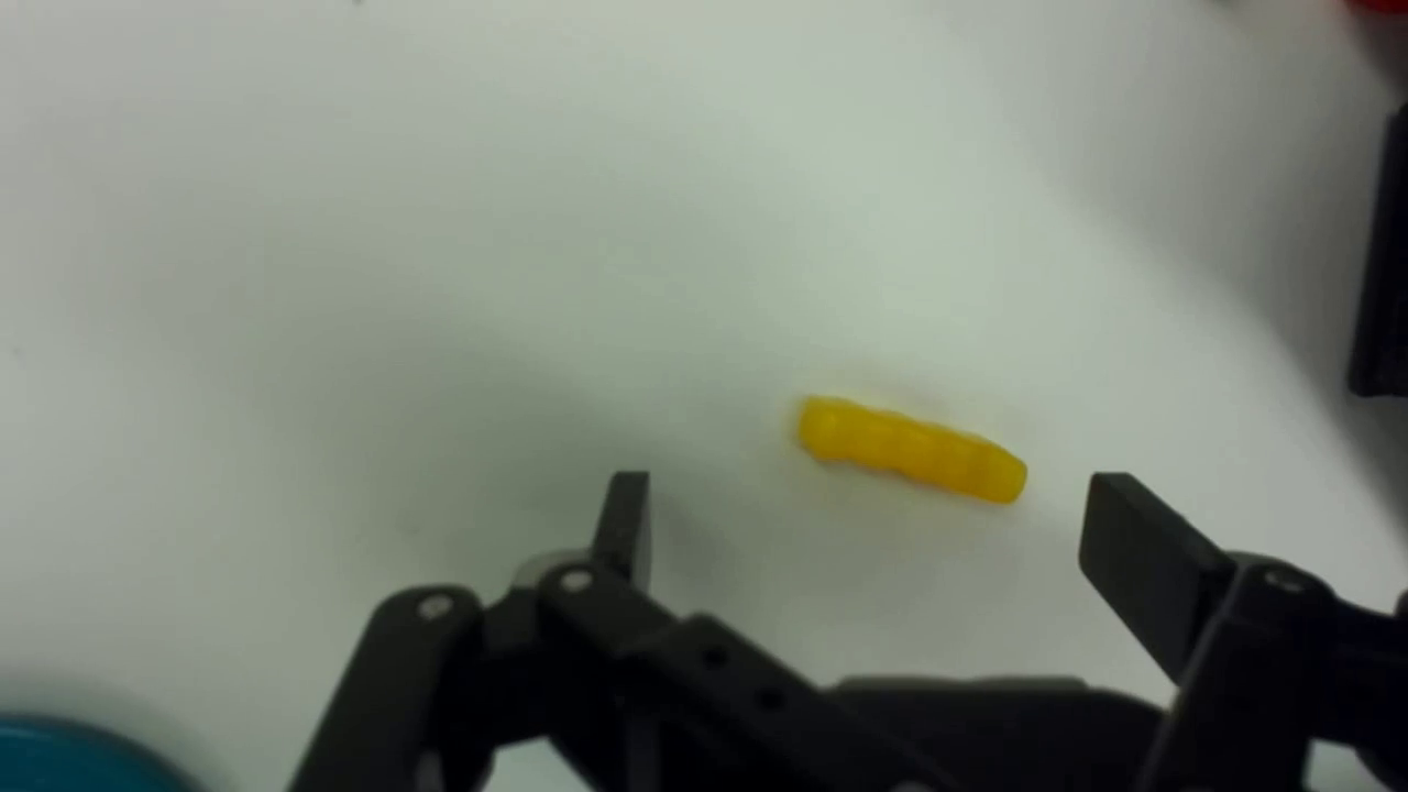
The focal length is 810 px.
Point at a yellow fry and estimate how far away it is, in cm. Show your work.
Position in the image: (911, 449)
Opposite edges: (797, 421), (1026, 479)
Size in pixels = sqrt((1026 - 797)**2 + (479 - 421)**2) = 236 px
Actual size ~ 5.5 cm
Distance = focal length * actual size / size in pixels = 810 * 5.5 / 236 = 18.9 cm
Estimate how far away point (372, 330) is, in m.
0.165
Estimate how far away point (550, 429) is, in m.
0.176
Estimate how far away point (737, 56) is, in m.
0.161
